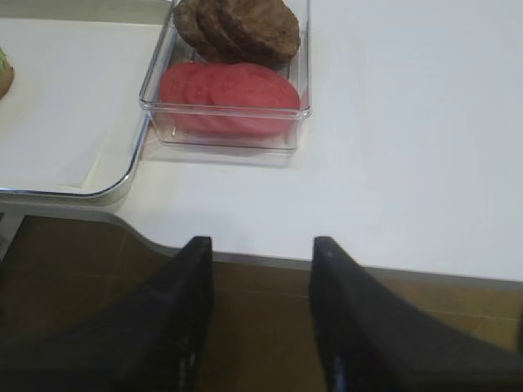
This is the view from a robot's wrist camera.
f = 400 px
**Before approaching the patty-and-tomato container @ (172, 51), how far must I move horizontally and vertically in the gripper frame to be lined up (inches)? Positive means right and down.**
(-3.2, -2.1)

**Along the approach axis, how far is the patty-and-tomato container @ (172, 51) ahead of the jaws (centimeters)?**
28.3

